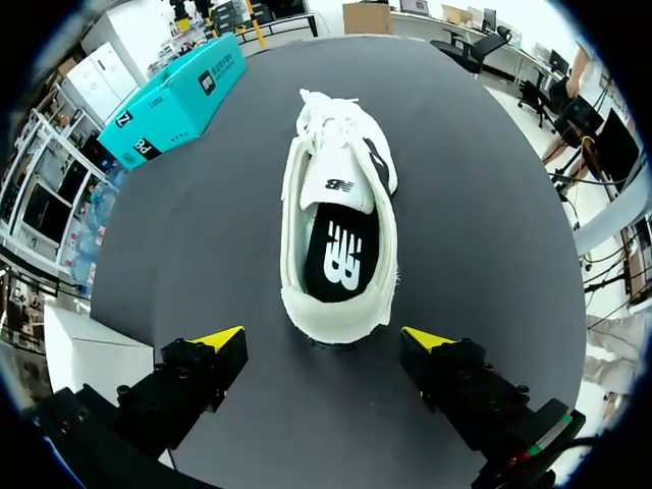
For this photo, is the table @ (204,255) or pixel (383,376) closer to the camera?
pixel (383,376)

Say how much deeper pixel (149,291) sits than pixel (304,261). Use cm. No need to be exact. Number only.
6

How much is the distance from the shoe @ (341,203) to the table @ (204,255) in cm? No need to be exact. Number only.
19

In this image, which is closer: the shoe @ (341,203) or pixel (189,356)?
pixel (189,356)

